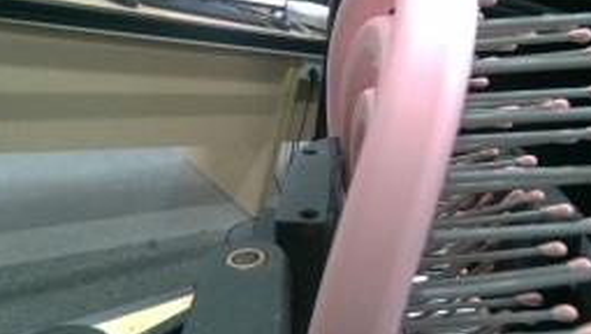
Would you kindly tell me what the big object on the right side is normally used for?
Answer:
It is normally used for brushing and detangling hair.
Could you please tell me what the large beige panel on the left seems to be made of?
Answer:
Wood or wood laminate
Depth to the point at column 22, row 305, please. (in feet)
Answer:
4.5 feet
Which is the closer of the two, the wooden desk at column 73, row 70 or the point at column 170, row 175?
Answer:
the wooden desk at column 73, row 70
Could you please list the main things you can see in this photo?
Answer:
There is a pink brush with grey bristles, dark gripper parts, a beige desk and a grey floor.
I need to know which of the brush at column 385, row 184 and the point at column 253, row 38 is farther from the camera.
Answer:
the point at column 253, row 38
